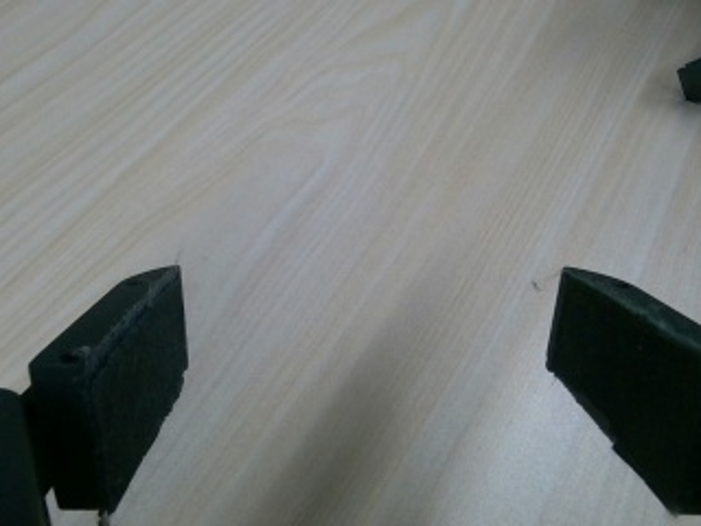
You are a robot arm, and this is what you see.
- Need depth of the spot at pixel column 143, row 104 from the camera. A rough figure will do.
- 20 cm
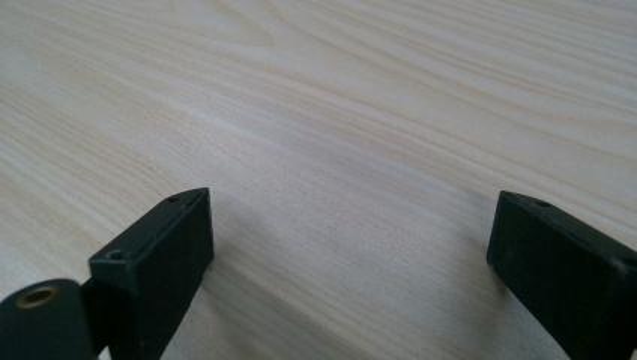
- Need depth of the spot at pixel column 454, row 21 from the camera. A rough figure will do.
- 15 cm
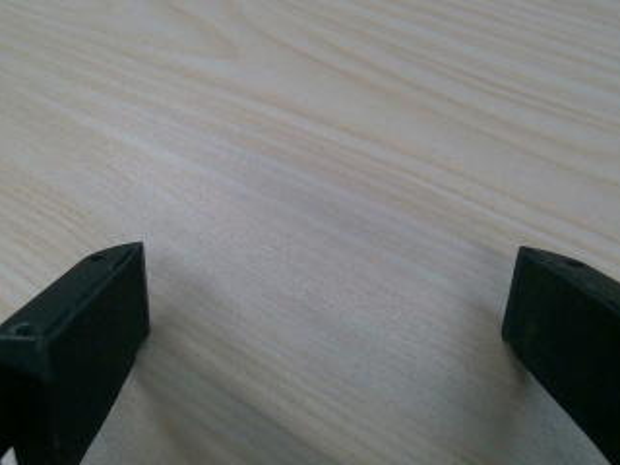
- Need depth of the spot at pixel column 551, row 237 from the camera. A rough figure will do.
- 12 cm
